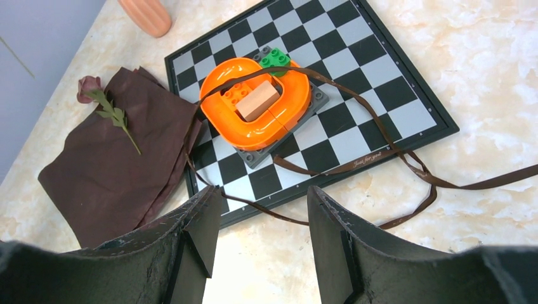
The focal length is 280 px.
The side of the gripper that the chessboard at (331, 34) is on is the right.
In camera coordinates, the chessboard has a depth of 14.4 inches.
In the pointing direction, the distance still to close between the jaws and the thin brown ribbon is 2.8 inches.
